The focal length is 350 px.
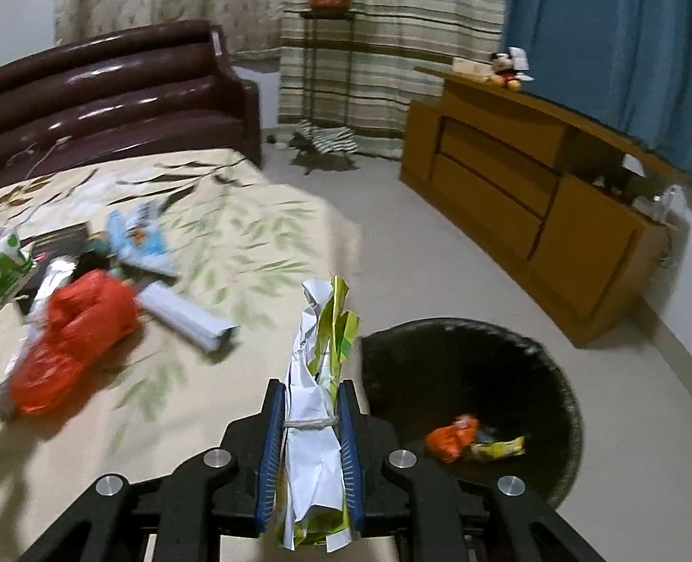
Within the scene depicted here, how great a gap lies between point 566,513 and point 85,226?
104.2cm

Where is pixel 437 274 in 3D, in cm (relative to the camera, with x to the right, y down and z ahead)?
(34.3, -2.7, 131.0)

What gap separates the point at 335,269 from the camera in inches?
10.34

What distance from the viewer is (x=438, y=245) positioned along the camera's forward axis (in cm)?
147.9

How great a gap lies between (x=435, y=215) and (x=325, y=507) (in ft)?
5.679

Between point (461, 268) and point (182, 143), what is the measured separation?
143.7 centimetres

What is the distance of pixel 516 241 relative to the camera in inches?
49.76

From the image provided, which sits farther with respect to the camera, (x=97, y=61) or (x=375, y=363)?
(x=97, y=61)

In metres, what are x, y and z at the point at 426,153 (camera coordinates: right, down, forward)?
(0.413, -0.648, 1.690)

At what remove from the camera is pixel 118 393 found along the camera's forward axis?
0.150m

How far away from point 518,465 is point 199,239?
37.5 centimetres

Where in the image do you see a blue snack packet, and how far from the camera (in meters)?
(139, 238), 0.219 meters

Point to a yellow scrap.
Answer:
(499, 446)

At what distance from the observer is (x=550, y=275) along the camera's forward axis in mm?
1128

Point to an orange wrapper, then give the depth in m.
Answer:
(453, 437), 0.354 m

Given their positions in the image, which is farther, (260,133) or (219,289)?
(260,133)

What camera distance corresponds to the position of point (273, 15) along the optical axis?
1859 millimetres

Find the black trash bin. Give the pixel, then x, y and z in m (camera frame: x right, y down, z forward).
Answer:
[559,382], at (0.222, 0.098, 0.306)

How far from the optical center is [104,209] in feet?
0.986

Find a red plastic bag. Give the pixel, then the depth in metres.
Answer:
(82,336), 0.139 metres

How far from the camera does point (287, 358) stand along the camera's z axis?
7.14 inches

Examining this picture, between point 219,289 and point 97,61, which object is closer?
point 219,289

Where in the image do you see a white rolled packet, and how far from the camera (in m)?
(188, 322), 0.179 m
